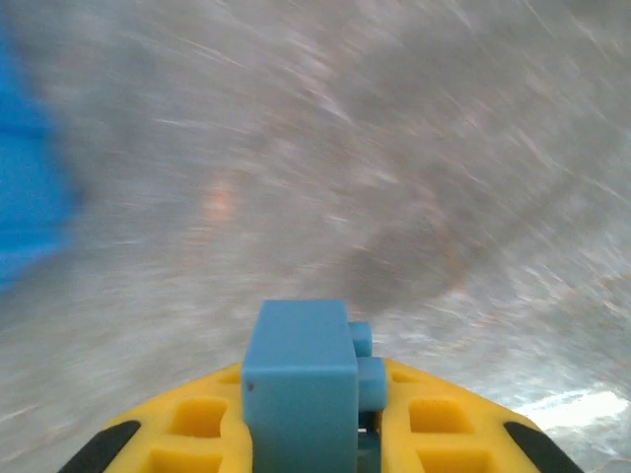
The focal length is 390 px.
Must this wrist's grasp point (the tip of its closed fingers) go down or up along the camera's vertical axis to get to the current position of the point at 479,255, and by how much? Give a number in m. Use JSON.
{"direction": "up", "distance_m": 0.027}

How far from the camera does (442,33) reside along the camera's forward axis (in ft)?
0.43

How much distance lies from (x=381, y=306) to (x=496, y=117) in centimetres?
7.9

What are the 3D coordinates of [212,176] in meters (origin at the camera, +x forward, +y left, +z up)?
(0.164, 0.046, 0.024)

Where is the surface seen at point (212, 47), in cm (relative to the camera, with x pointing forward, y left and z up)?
(15.8, 4.4, 7.7)

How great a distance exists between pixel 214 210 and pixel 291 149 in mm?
43

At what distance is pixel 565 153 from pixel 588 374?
0.246ft

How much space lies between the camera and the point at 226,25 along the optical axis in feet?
0.51

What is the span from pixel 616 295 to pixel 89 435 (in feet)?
0.81

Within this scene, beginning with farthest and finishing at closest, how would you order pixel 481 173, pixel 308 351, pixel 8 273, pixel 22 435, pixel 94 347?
1. pixel 22 435
2. pixel 94 347
3. pixel 8 273
4. pixel 481 173
5. pixel 308 351

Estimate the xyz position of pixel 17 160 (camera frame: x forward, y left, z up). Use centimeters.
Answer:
(16.6, 13.1, 3.2)

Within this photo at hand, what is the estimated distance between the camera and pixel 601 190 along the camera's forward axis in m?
0.12

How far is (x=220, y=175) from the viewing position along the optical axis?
0.16 metres

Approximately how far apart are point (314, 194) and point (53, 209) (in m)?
0.12

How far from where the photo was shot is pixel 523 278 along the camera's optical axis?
0.13m

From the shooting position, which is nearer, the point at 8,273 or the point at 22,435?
the point at 8,273

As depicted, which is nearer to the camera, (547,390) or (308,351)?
(308,351)

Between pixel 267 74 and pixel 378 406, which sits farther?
pixel 267 74

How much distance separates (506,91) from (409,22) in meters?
0.04

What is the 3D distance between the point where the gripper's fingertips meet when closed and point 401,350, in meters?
0.06

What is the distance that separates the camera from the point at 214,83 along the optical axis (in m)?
0.16

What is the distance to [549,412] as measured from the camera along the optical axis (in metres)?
0.13

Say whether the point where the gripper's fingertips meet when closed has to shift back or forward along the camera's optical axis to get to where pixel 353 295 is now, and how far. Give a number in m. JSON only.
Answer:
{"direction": "forward", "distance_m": 0.057}

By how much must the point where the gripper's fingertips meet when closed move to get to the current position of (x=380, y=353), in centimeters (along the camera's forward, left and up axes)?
(5.6, -2.3, -1.1)

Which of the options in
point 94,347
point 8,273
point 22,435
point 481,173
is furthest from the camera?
point 22,435

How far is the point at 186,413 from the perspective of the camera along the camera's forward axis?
0.218ft

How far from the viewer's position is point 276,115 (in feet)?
0.50
